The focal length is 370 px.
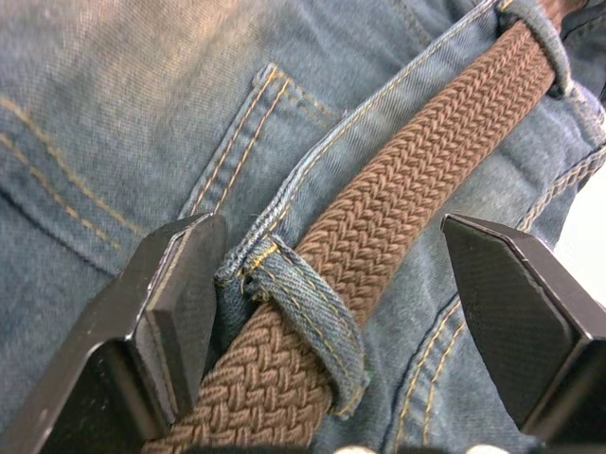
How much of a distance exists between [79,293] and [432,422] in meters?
0.101

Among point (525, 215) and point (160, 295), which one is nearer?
point (160, 295)

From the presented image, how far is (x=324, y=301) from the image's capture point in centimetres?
8.7

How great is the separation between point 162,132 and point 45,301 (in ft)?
0.175

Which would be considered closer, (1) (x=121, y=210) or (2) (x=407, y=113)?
(1) (x=121, y=210)

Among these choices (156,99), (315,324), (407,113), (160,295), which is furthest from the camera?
(407,113)

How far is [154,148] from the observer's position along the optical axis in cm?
10.6

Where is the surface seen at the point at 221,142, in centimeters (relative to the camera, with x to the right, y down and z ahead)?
(-2.5, -2.6, 11.5)

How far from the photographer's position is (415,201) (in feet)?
0.365

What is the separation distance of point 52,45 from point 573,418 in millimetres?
137

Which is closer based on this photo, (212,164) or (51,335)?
(51,335)

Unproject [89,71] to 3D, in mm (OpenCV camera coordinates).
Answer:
(-57, -41, 99)

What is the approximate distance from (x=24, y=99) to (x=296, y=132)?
0.075 metres

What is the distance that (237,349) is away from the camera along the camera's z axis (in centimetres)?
8.3

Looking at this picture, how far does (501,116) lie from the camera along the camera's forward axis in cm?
13.6

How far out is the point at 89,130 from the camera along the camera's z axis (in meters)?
0.097

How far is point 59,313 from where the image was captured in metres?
0.085

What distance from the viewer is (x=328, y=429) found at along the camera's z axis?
99 mm

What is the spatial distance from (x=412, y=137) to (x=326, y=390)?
0.079m

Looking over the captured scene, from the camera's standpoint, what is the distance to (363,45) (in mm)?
151

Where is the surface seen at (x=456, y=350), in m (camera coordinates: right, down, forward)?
(0.048, 0.039, 0.116)

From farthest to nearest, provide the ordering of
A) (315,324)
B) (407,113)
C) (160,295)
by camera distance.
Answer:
(407,113)
(315,324)
(160,295)

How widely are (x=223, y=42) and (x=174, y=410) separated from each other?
0.362ft
